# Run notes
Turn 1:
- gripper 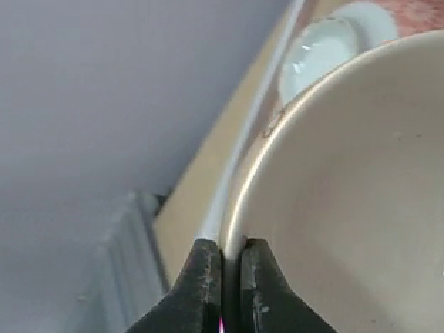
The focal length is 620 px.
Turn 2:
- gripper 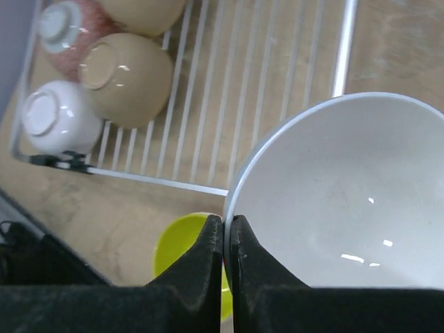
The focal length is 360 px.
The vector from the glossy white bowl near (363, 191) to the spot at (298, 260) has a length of five centimetres.
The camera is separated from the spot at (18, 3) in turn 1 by forty-seven centimetres.
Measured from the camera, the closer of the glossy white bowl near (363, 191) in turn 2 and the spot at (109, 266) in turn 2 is the glossy white bowl near (363, 191) in turn 2.
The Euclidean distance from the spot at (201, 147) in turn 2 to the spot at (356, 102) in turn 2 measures thirty-three centimetres.
